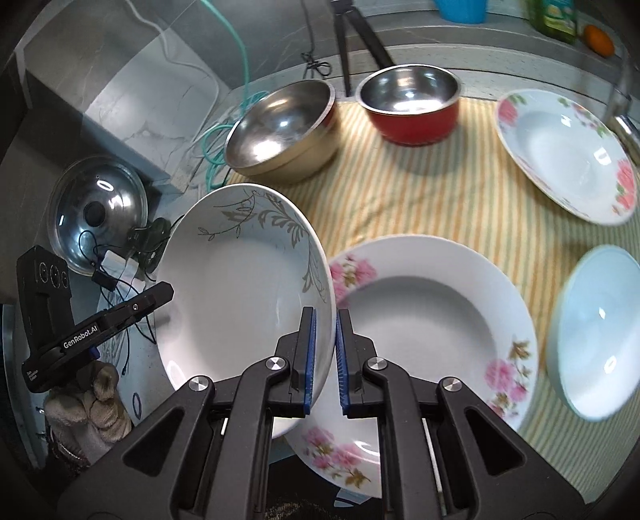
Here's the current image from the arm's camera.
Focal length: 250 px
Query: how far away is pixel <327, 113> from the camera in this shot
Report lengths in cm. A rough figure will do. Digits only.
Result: 20
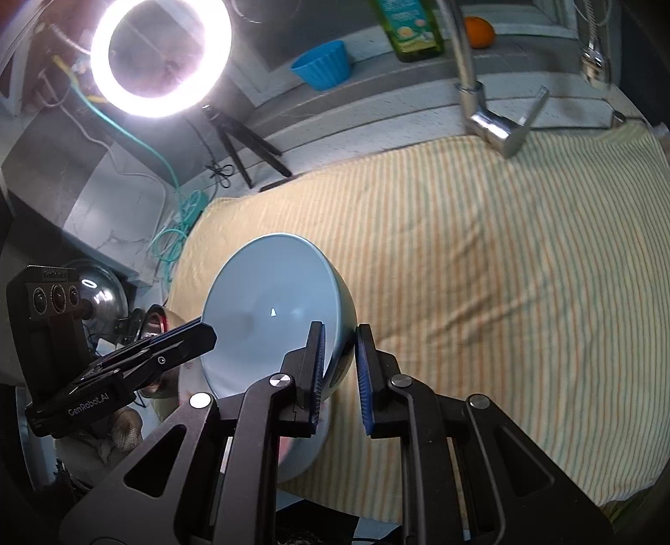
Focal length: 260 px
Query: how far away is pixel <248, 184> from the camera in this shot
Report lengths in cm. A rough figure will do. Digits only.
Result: 50
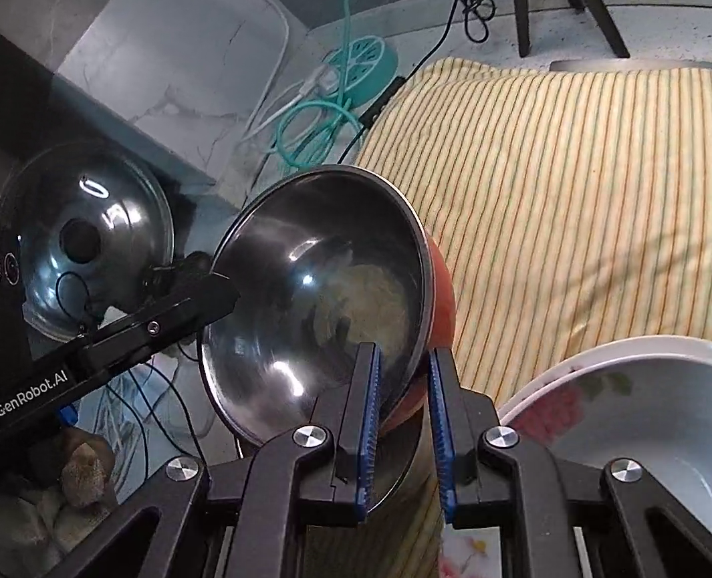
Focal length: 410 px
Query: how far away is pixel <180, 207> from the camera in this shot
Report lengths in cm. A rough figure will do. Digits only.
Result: 64
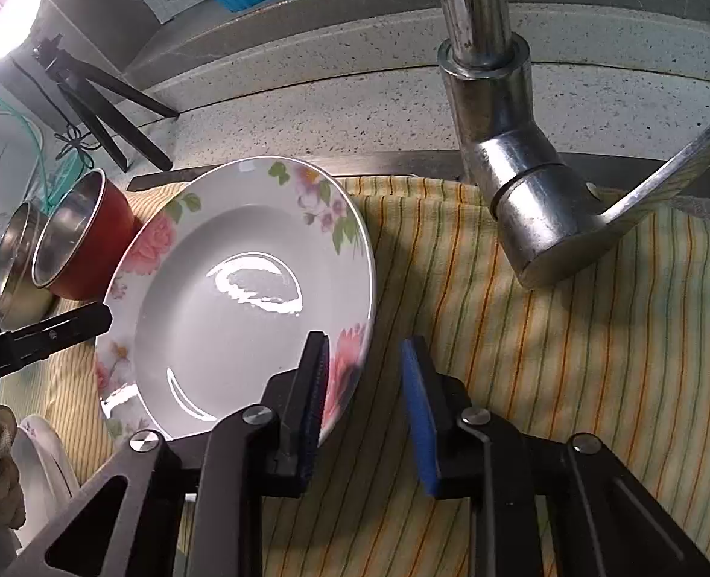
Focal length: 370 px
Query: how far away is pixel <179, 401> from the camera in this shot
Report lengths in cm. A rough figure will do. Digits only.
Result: 18
